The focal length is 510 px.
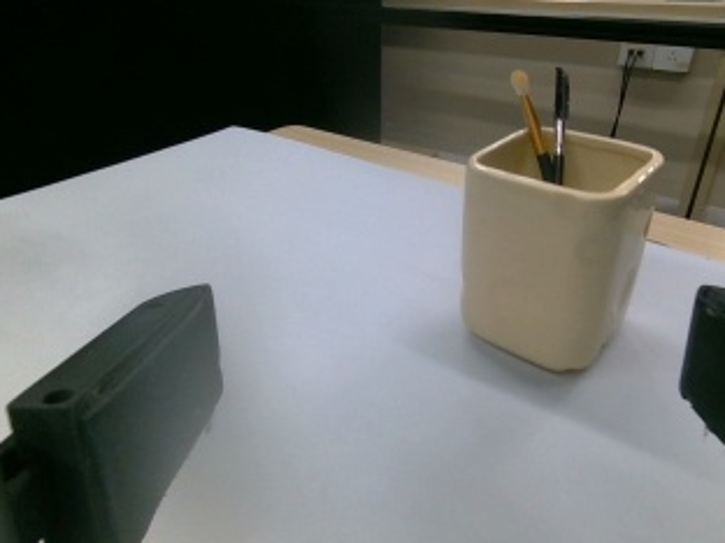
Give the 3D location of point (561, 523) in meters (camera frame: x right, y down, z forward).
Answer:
(0.083, 0.106, 0.204)

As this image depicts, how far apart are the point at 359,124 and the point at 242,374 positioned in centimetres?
123.1

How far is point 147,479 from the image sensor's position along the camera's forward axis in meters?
0.071

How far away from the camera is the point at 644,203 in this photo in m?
0.234

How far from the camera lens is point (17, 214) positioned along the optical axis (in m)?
0.505

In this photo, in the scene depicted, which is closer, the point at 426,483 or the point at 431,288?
the point at 426,483

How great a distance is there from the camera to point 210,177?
0.555 meters

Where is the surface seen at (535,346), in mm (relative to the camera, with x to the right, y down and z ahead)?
(94, 41, 267)

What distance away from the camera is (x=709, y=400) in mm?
79

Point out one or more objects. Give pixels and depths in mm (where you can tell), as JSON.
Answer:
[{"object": "pen", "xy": [558, 112]}, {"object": "brush", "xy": [526, 105], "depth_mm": 283}]

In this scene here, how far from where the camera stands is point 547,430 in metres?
0.243

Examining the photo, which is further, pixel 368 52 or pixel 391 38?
pixel 391 38

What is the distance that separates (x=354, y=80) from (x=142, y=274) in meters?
1.097

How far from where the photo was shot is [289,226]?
1.466 feet

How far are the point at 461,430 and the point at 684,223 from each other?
34.1cm

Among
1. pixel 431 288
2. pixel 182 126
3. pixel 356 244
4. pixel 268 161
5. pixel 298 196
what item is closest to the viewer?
pixel 431 288

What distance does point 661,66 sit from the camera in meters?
1.204

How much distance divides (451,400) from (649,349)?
0.125 meters
